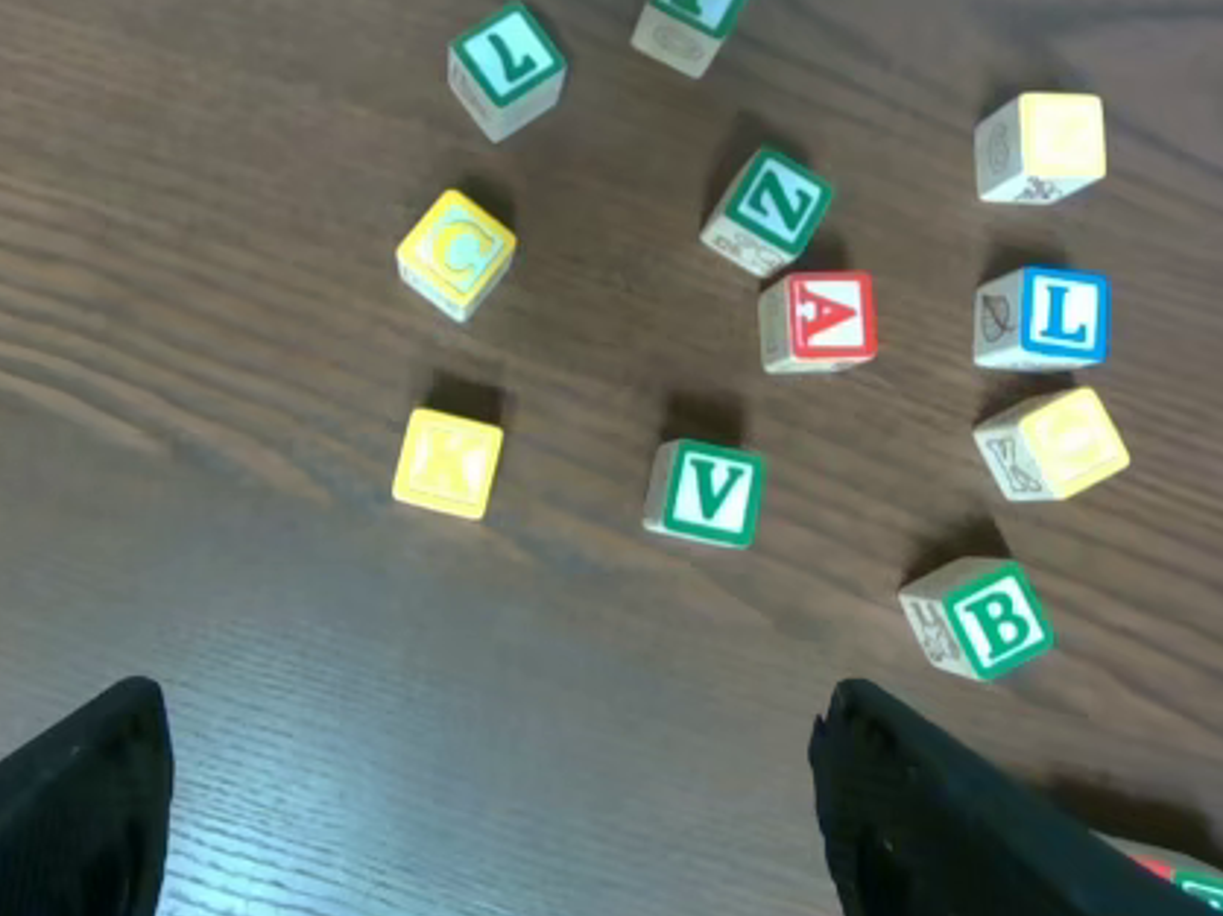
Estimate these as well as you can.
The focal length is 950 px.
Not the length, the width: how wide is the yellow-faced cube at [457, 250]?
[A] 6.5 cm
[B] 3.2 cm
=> B
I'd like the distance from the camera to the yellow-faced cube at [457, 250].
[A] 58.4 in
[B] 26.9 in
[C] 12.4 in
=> C
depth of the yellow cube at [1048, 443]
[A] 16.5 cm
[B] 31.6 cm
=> B
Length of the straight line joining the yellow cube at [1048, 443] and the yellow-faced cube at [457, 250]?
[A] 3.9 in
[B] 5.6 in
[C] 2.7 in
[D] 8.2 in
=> D
